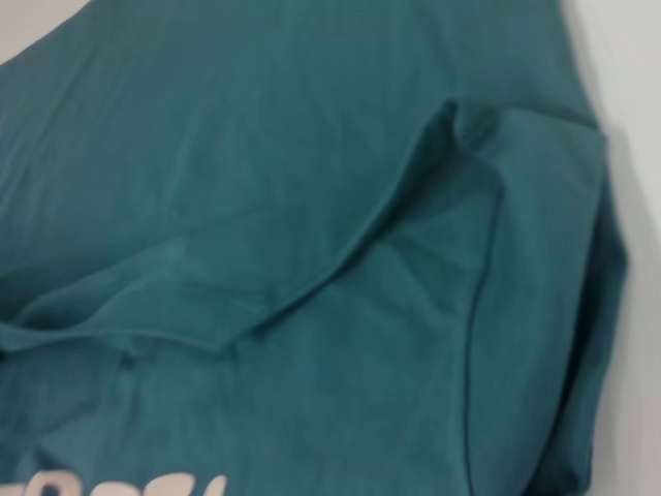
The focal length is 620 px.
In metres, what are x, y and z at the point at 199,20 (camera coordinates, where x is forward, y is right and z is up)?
(0.442, -0.096, 0.162)

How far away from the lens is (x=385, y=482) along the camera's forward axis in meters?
0.248

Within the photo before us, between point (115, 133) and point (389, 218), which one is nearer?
point (389, 218)

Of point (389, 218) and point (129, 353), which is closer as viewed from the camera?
point (389, 218)

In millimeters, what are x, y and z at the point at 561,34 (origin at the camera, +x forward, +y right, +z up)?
(285, 101, 98)

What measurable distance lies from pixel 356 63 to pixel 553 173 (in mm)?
135

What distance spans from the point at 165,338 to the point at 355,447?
130 mm

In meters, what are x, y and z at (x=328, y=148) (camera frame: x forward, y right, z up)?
(0.331, -0.004, 0.055)

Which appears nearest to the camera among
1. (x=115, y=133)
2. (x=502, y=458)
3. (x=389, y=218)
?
(x=502, y=458)

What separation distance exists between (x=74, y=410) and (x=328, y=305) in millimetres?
170

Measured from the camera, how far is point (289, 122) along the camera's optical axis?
35.5cm

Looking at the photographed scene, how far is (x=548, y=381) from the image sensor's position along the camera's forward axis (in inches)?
9.14

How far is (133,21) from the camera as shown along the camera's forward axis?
0.489 metres

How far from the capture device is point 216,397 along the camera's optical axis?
306mm

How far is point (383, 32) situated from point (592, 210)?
159mm

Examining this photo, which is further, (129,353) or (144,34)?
(144,34)

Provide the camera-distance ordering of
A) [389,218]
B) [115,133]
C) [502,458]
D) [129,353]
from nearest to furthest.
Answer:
[502,458] → [389,218] → [129,353] → [115,133]

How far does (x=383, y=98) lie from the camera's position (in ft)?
1.062

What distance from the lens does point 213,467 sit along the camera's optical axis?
0.294 m

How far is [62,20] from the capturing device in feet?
1.823

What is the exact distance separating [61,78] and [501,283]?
0.421 m

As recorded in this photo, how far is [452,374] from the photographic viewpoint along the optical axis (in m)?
0.247

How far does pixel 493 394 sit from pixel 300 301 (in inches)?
4.15
